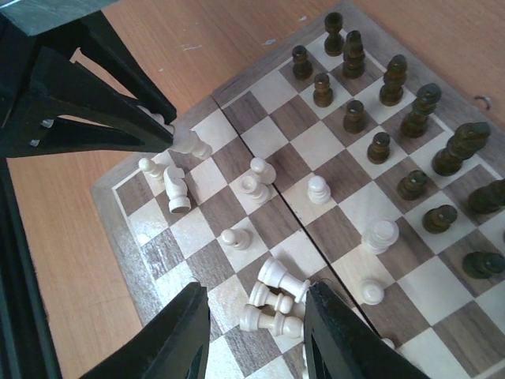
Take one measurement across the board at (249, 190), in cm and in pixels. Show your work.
Real size ≈ 30.1 cm
Opposite edges: (92, 190), (473, 190)
Size in pixels = 473 − 92 = 381 px
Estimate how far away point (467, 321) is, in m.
0.177
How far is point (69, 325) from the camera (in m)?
0.279
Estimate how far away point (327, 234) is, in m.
0.213
